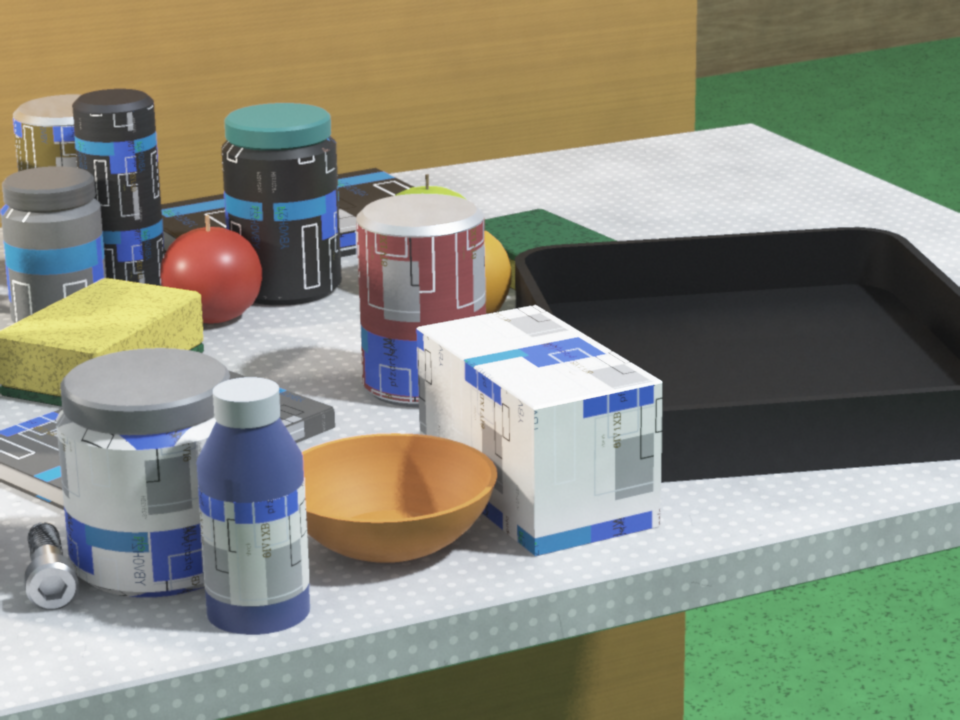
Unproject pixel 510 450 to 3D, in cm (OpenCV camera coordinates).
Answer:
(1.5, 4.5, 109.9)

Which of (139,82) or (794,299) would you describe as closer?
(794,299)

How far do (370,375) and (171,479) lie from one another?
0.271 metres

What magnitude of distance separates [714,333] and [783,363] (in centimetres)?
6.6

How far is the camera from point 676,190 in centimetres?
169.3

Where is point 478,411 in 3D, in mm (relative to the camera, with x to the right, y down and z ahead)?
(-1, 26, 1125)

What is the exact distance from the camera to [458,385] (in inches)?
44.95

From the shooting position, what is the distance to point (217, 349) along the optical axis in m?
1.381

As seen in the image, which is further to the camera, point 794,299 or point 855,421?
point 794,299

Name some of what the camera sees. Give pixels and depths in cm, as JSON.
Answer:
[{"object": "tray", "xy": [771, 344], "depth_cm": 136.5}]

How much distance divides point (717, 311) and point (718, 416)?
0.262 metres

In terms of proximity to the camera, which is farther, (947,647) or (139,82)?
(947,647)

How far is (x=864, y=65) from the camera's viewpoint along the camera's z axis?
19.287ft

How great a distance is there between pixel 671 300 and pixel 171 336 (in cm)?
33.1

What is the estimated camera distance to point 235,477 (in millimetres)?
997

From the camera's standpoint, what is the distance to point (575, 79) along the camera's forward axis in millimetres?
1926

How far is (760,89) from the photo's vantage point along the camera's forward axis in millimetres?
5649

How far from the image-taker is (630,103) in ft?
6.421
